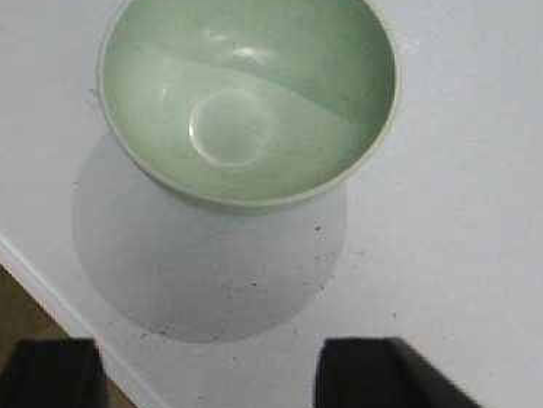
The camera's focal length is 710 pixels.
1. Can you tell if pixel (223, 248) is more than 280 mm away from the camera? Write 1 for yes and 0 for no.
1
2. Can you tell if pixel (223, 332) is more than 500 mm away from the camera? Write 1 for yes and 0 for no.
0
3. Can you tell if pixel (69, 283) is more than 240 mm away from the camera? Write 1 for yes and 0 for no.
1
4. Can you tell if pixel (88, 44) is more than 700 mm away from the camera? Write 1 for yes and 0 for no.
0
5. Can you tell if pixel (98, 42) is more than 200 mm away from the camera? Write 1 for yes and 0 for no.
1
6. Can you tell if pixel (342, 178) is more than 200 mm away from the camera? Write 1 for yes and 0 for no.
1
